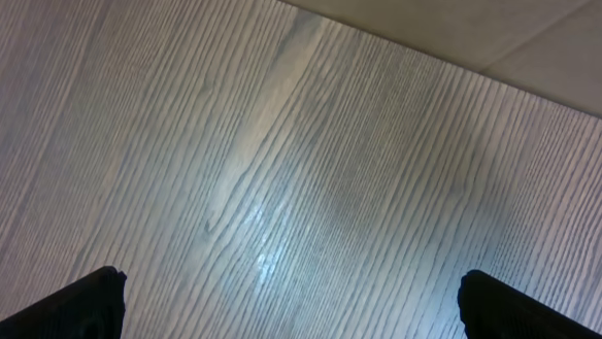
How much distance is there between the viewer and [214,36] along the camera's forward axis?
1.183ft

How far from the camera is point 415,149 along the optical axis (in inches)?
13.46

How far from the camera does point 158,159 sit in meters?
0.361

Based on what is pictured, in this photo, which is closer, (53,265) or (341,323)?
(341,323)

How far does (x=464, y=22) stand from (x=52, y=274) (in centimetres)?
51.4

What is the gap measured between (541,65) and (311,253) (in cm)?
30.0

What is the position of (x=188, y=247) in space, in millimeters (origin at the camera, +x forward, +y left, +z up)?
(356, 120, -83)

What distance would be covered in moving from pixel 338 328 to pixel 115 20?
41.3 centimetres

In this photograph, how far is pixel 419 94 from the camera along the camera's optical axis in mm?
343

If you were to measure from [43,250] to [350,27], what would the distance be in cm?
41.5

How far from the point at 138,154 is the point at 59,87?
0.123 metres

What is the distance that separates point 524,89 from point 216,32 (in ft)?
1.077

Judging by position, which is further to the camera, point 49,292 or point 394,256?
point 49,292

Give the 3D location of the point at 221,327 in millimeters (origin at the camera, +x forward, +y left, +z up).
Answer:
(351, 83, -165)

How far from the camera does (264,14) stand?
1.174 ft

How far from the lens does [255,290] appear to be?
0.350 metres

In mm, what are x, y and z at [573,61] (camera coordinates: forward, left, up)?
(322, -266, 106)

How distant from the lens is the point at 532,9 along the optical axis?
12.45 inches

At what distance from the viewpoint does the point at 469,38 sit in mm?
337

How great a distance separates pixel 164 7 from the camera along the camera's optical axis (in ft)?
1.200

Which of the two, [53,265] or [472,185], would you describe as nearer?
[472,185]
